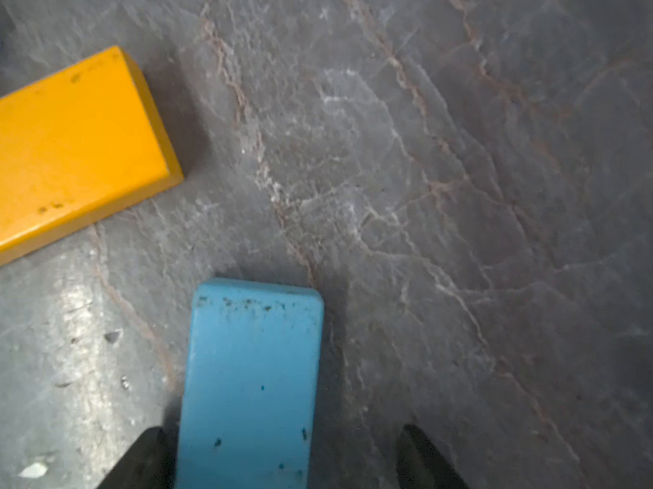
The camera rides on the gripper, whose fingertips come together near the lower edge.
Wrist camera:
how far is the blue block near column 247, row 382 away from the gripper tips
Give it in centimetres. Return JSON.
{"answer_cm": 2.4}

